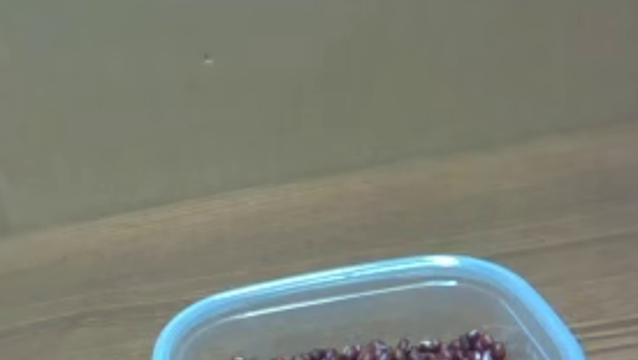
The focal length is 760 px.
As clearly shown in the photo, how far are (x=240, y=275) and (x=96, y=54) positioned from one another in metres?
0.212

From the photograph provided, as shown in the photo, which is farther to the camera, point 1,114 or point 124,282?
point 1,114

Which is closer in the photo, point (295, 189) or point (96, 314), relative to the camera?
point (96, 314)

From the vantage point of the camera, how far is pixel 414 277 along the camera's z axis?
0.350 metres

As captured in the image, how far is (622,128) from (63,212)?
0.450 metres

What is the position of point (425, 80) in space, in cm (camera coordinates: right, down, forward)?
(8.0, -7.8, 62.7)

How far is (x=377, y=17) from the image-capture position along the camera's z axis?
1.975ft

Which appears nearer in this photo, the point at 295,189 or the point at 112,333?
the point at 112,333

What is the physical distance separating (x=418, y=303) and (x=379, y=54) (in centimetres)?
30.2

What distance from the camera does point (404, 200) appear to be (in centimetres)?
57.2

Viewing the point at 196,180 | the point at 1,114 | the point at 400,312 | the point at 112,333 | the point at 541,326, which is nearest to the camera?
the point at 541,326

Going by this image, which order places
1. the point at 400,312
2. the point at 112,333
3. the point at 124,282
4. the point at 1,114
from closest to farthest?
the point at 400,312
the point at 112,333
the point at 124,282
the point at 1,114

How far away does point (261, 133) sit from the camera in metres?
0.618

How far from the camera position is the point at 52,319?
0.472m

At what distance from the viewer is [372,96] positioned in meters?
0.624

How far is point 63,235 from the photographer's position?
0.588 m

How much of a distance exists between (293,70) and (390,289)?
0.292 metres

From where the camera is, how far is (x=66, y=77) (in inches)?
22.52

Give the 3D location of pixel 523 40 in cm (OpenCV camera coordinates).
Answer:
(15.2, -10.6, 63.0)

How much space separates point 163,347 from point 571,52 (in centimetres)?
44.9

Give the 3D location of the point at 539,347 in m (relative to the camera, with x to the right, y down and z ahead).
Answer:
(0.082, 0.064, 0.304)

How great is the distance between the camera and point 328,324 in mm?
351

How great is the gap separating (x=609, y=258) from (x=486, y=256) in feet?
0.218
